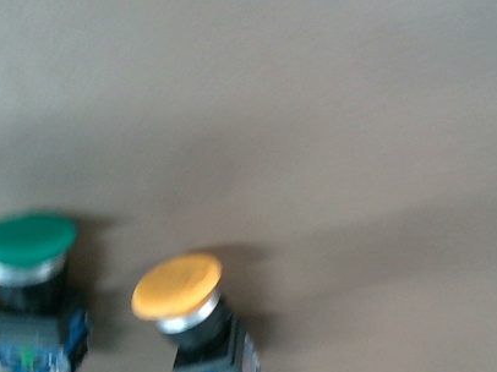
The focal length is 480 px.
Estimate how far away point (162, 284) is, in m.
0.206
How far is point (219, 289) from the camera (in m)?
0.238
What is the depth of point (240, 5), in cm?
19.1
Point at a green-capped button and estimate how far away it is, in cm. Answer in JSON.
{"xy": [25, 239], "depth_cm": 20.0}
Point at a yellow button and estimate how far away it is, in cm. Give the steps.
Location: (175, 288)
Endpoints: (132, 300), (221, 275)
Size in pixels = √((221 − 132)² + (300 − 275)²) = 92 px
Real size ≈ 3.9 cm
Distance from the camera = focal length × real size ÷ size in pixels = 480 × 3.9 ÷ 92 = 20.3 cm
